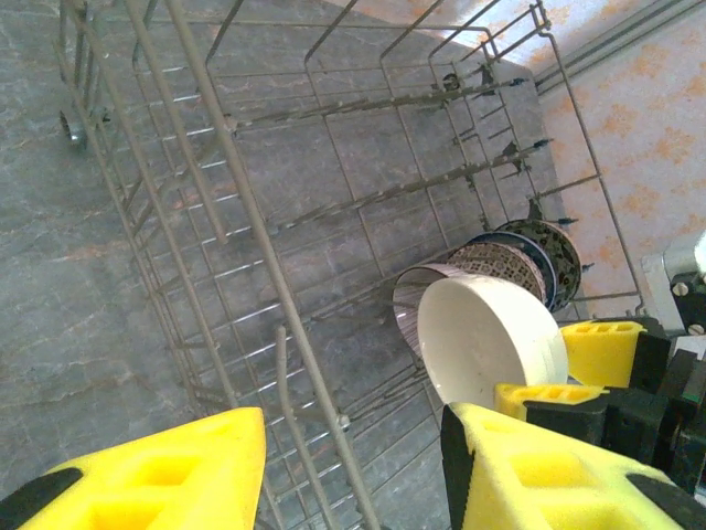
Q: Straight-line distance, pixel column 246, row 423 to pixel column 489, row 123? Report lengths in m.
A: approx 0.694 metres
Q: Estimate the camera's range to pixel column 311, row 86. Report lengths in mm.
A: 496 millimetres from the camera.
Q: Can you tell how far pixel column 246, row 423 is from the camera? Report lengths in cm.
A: Pixel column 246, row 423 sits about 8.2 centimetres away.
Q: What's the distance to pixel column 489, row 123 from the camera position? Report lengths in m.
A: 0.680 metres from the camera.
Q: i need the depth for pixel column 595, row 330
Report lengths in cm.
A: Looks like 27.5 centimetres.
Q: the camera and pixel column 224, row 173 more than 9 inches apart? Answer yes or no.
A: Yes
